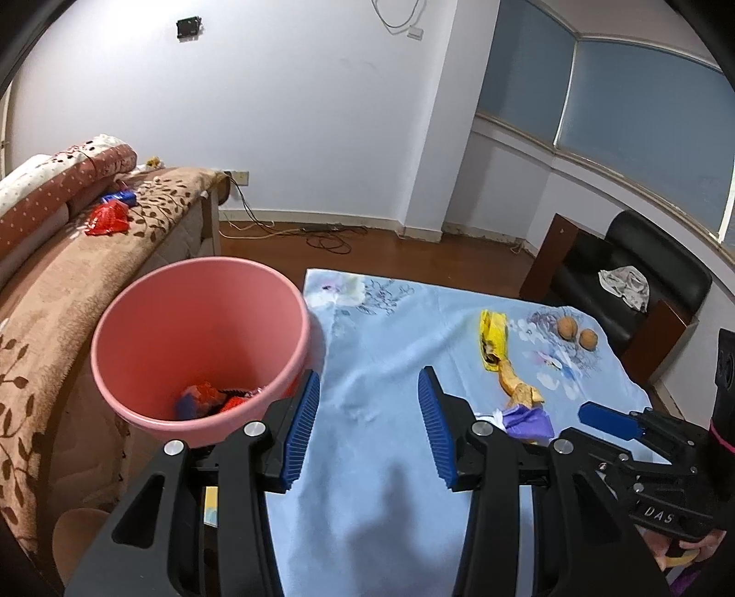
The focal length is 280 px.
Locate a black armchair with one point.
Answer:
(630, 294)

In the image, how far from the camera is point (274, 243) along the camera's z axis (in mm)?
1464

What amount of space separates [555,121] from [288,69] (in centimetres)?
205.9

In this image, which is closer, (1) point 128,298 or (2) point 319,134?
(1) point 128,298

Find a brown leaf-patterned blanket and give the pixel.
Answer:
(55,294)

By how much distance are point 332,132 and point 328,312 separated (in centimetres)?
148.7

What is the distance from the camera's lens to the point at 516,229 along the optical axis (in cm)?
223.1

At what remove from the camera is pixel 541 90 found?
1414mm

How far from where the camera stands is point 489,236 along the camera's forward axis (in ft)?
7.253

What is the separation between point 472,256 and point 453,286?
521 millimetres

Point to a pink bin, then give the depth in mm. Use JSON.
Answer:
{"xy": [201, 339], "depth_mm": 339}

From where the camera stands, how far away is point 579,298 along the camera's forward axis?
3.344 ft

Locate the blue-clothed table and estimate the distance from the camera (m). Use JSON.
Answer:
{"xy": [381, 349], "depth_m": 0.295}

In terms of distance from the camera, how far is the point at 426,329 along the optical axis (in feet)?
1.101

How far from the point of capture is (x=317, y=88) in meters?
1.223

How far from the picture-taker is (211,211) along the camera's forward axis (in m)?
0.773

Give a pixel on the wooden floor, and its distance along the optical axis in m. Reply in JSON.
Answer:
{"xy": [330, 238], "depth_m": 1.612}

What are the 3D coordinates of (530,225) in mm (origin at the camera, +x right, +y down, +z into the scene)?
(1488, -709, 2224)

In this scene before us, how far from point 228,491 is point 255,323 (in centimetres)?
31.2

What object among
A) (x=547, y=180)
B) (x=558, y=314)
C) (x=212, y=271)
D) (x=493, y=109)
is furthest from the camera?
(x=547, y=180)

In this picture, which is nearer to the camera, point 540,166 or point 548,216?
point 540,166

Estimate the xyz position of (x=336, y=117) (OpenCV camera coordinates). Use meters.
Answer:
(-0.186, -1.052, 1.358)
